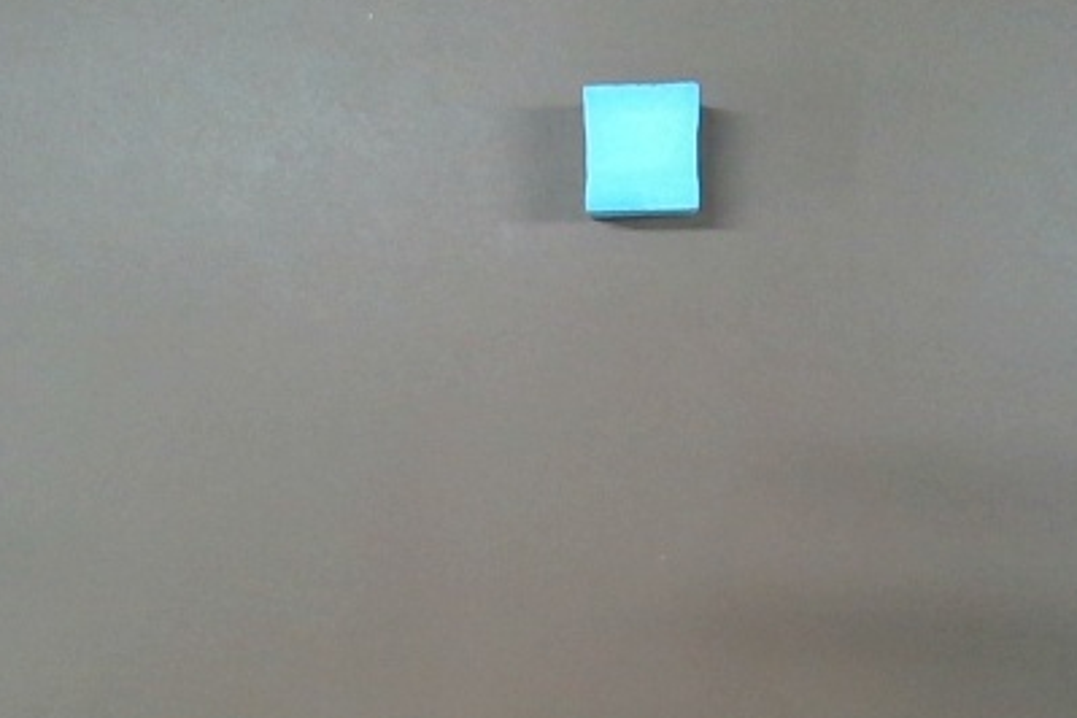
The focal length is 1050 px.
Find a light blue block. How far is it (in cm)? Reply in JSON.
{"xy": [638, 128], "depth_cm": 52.6}
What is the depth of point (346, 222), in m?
0.595
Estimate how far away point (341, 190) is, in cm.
59.2
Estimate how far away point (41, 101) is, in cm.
58.7
